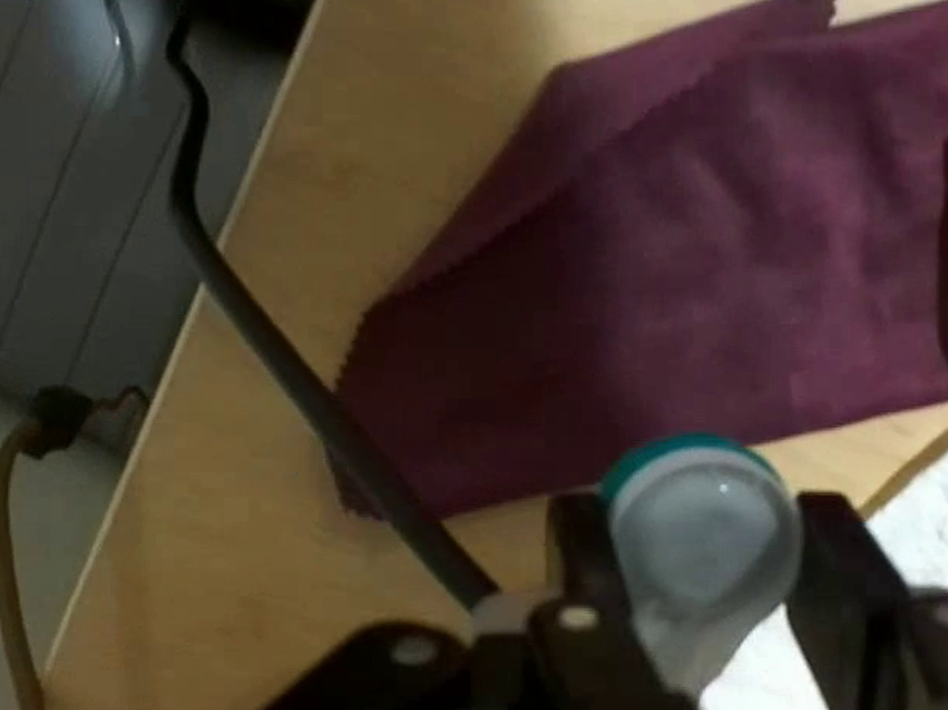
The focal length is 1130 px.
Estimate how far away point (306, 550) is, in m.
0.290
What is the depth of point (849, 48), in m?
0.231
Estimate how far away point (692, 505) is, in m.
0.166
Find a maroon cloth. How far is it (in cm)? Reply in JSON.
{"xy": [718, 264], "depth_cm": 25.2}
